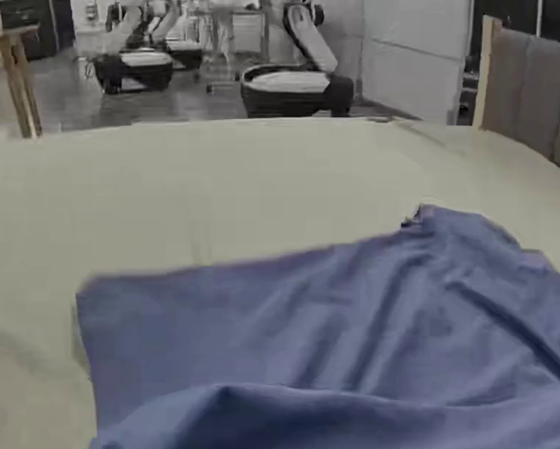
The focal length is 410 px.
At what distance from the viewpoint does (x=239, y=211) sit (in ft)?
2.032

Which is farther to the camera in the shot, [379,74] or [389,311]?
[379,74]

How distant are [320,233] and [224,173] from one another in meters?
0.244

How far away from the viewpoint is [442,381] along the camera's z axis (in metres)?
0.364

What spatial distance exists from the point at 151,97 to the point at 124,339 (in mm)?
3500

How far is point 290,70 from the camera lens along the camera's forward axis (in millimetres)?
2671

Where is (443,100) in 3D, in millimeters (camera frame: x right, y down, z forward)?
(1213, -880, 2849)

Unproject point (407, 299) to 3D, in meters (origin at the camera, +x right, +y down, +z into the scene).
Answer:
(0.146, 0.077, 0.459)

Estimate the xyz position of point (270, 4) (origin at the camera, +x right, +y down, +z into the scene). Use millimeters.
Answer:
(44, -1465, 2609)

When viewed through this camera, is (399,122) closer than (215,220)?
No

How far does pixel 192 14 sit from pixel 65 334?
4.844 metres

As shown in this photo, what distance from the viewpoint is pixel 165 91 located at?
364.2 cm

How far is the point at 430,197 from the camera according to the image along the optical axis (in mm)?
770

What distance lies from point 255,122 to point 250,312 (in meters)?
0.770

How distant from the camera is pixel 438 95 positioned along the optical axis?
2874mm

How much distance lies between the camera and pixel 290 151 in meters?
0.904

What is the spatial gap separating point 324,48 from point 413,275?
2417mm

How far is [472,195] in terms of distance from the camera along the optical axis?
81.3 cm

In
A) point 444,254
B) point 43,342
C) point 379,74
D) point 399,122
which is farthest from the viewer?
point 379,74

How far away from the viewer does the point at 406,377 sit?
0.363 m

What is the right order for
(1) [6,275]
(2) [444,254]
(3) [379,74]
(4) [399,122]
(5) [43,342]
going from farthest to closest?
(3) [379,74]
(4) [399,122]
(2) [444,254]
(1) [6,275]
(5) [43,342]

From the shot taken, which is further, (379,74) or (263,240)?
(379,74)

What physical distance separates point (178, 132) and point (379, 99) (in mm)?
2725
